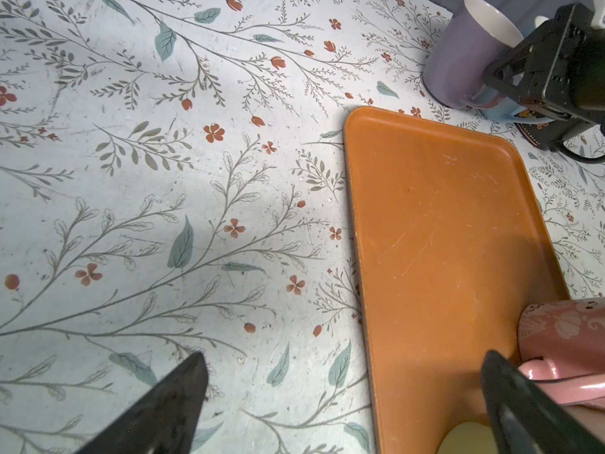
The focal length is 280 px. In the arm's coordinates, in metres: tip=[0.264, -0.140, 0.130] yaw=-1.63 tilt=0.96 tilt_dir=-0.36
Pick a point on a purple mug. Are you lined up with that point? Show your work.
Purple mug: pixel (481, 32)
Going straight down, the gripper lands at: (276, 359)
Gap right in the image: about 0.170 m
Gap up in the image: about 0.287 m
Image right, in the arm's axes = (cos(yaw), sin(yaw)) = (cos(-1.63), sin(-1.63)) = (-0.059, -0.998)
Image up, in the arm's axes = (-sin(yaw), cos(yaw)) = (0.998, -0.059)
Move = gap right * image right + gap up * image up = 0.170 * (-0.059, -0.998) + 0.287 * (0.998, -0.059) = (0.276, -0.187) m
Target = tip + move = (0.264, -0.140) + (0.276, -0.187) = (0.540, -0.327) m
Length of the move = sqrt(0.276^2 + (-0.187)^2) = 0.333 m
Lined up (within 0.02 m)? 0.333 >= 0.02, so no
